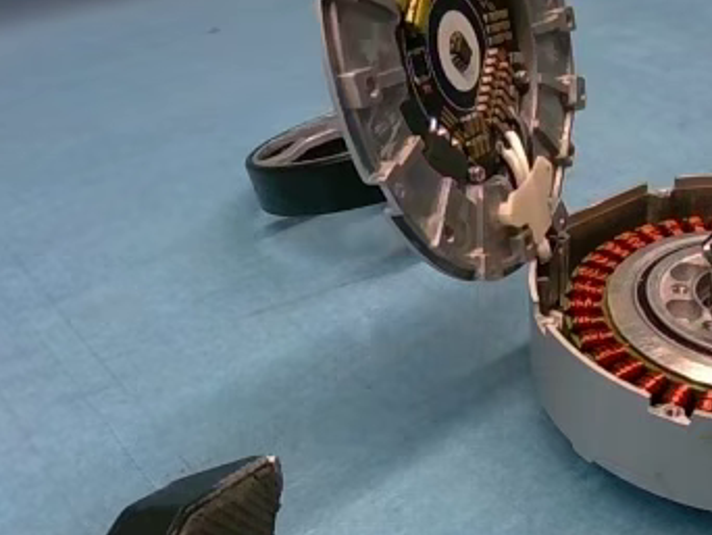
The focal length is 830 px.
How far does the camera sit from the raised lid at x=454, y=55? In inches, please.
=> 6.5 inches.
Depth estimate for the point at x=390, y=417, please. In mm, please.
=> 189 millimetres.
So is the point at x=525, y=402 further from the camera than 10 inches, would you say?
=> No.
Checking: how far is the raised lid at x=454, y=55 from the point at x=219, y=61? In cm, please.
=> 23.9 centimetres.
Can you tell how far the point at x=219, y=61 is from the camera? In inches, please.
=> 15.2 inches.
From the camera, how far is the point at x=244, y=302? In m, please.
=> 0.233 metres.
